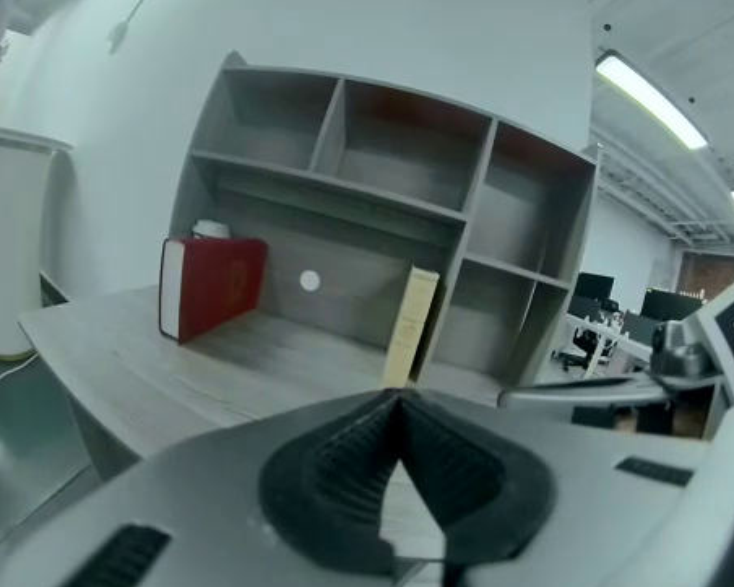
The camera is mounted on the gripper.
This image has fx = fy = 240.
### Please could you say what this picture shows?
The picture shows a gripper in front of a desk with a shelf unit that holds a couple of upright books, with an office in the background.

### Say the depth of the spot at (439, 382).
Roughly 49.5 centimeters.

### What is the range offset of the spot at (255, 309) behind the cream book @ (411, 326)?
About 18.9 centimeters.

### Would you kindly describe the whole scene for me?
A greyish desk with a built-in shelf unit stands against a pale wall, with a thick red book on the left and a narrow cream-coloured book upright further right. Dark gripper fingers reach in from the bottom of the view. On the right, an office area with monitors, desks and a bright ceiling light can be seen.

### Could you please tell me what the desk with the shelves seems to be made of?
It seems to be made of wood or a wood-look laminate with a greyish grain.

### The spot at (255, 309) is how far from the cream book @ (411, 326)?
About 40.8 centimeters, straight-line.

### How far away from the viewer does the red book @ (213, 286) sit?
The camera is 43.4 centimeters from the red book @ (213, 286).

